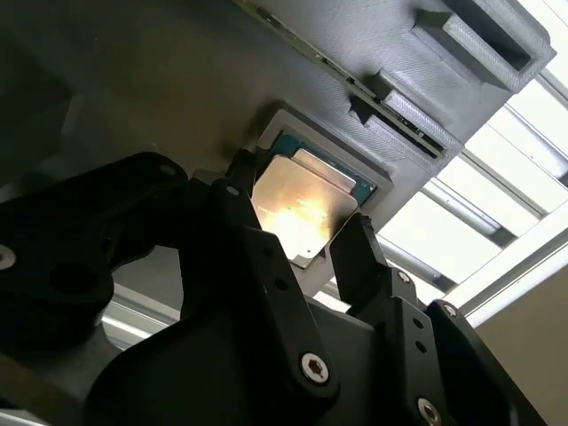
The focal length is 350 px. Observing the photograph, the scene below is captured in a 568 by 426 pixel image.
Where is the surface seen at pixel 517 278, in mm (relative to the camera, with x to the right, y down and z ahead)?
(132, 37, 195)

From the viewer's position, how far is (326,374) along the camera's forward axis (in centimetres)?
6.2

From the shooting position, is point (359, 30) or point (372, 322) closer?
point (372, 322)

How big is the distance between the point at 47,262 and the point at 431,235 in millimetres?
168

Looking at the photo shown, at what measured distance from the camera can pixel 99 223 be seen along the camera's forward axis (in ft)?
0.255

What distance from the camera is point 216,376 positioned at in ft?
0.204

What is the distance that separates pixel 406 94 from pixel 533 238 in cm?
11.3

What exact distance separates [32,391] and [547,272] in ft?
0.753

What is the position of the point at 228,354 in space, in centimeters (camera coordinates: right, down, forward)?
(-1.1, 2.7, 6.7)

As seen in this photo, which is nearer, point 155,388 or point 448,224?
point 155,388

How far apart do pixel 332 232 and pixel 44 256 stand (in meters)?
0.117

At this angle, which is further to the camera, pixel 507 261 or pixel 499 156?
pixel 507 261

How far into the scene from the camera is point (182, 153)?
0.495 ft

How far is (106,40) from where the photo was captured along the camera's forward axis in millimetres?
128

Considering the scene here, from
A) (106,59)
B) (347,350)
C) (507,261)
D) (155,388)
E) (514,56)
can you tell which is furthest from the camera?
(507,261)

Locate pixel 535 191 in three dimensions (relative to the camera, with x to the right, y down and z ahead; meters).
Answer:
(0.122, -0.010, 0.168)

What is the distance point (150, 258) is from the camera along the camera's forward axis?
7.16 inches

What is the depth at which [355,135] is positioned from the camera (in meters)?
0.145

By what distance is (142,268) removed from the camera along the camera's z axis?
18.5 cm

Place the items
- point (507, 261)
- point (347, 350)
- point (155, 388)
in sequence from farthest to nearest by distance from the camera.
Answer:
point (507, 261) > point (347, 350) > point (155, 388)

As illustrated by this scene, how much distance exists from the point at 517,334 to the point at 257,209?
0.236 m

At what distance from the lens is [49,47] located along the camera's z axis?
0.423 ft

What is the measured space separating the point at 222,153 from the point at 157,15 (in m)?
0.056
